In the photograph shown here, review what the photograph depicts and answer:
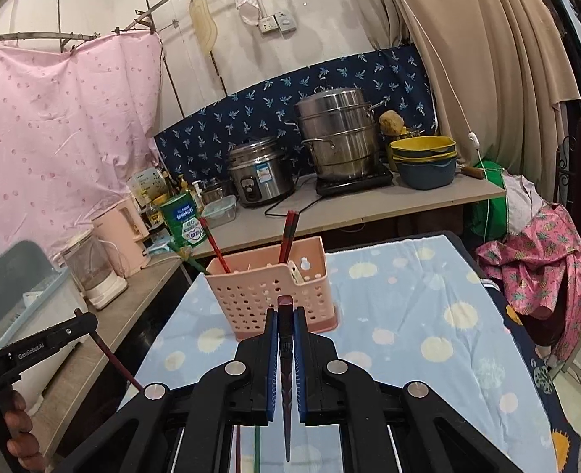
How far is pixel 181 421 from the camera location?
58 millimetres

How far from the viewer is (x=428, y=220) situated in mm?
793

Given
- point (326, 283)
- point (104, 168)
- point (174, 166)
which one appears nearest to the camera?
point (326, 283)

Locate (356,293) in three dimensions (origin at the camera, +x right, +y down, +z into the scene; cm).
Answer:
(12.4, 10.5, 46.9)

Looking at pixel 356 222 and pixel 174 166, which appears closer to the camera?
pixel 356 222

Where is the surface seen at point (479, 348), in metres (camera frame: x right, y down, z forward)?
(0.268, 0.152, 0.270)

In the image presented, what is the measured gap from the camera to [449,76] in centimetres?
79.6

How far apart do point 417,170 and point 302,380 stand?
804 millimetres

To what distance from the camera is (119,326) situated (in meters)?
0.50

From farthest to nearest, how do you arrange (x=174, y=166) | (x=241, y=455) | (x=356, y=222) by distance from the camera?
(x=174, y=166) → (x=356, y=222) → (x=241, y=455)

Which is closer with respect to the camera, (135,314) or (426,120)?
(135,314)

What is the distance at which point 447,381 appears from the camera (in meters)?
0.25

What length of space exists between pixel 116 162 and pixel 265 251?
3.488ft

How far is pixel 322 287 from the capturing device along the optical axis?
1.245ft

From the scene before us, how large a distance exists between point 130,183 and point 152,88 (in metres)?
0.56

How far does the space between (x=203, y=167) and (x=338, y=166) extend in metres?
0.80

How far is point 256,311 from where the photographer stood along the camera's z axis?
39.8cm

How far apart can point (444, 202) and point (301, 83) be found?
0.83 meters

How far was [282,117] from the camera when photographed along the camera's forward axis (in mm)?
1149

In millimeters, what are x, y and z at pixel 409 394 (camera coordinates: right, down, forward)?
(35, 45, 60)

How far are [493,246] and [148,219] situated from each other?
1.45 metres

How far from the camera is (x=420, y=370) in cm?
28.3
